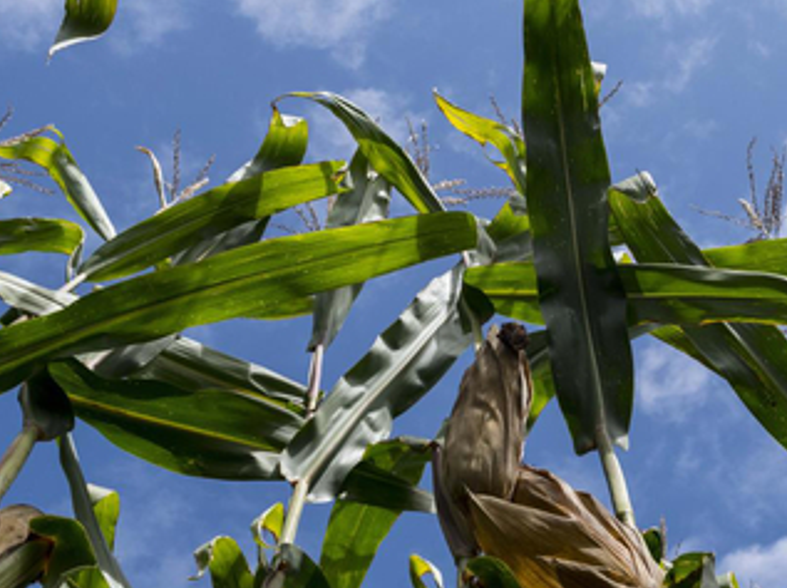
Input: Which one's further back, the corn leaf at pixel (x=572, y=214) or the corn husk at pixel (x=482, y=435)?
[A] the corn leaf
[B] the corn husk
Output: [A] the corn leaf
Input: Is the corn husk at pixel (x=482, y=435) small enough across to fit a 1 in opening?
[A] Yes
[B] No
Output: [B] No
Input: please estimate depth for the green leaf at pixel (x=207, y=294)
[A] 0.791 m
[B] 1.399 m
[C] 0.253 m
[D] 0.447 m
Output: [B] 1.399 m
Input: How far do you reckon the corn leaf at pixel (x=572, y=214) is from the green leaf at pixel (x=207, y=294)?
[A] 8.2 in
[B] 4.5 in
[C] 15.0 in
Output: [C] 15.0 in
